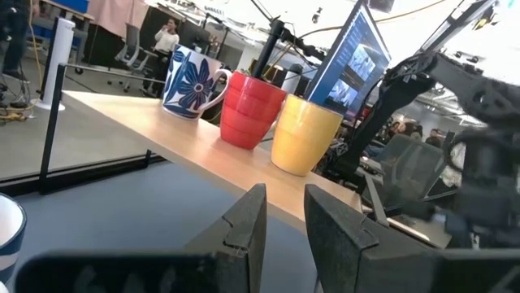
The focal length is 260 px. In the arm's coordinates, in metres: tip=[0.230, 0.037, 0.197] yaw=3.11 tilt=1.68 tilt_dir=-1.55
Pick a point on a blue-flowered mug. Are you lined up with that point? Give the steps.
Blue-flowered mug: at (196, 70)
Going straight down, the gripper lands: below the image
Offset right in the image ≈ -0.136 m
Offset up in the image ≈ 0.330 m
Image right, in the arm's axes = (cos(yaw), sin(yaw)) = (cos(3.11), sin(3.11)) = (-1.000, 0.032)
Image up, in the arm's axes = (-sin(yaw), cos(yaw)) = (-0.032, -1.000)
Move = offset right × image right + offset up × image up = -0.136 × (-1.000, 0.032) + 0.330 × (-0.032, -1.000) = (0.125, -0.334) m
Goal = tip + move = (0.230, 0.037) + (0.125, -0.334) = (0.355, -0.297) m
Length of the move = √(0.125² + (-0.334)²) = 0.357 m
Lined up (within 0.02 m)? 0.357 ≥ 0.02, so no
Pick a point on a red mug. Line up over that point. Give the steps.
Red mug: at (253, 98)
Going straight down, the gripper lands: below the image
Offset right in the image ≈ -0.035 m
Offset up in the image ≈ 0.283 m
Image right, in the arm's axes = (cos(yaw), sin(yaw)) = (cos(3.11), sin(3.11)) = (-1.000, 0.032)
Image up, in the arm's axes = (-sin(yaw), cos(yaw)) = (-0.032, -1.000)
Move = offset right × image right + offset up × image up = -0.035 × (-1.000, 0.032) + 0.283 × (-0.032, -1.000) = (0.026, -0.284) m
Goal = tip + move = (0.230, 0.037) + (0.026, -0.284) = (0.256, -0.247) m
Length of the move = √(0.026² + (-0.284)²) = 0.285 m
Lined up before the move (within 0.02 m)? 0.285 ≥ 0.02, so no
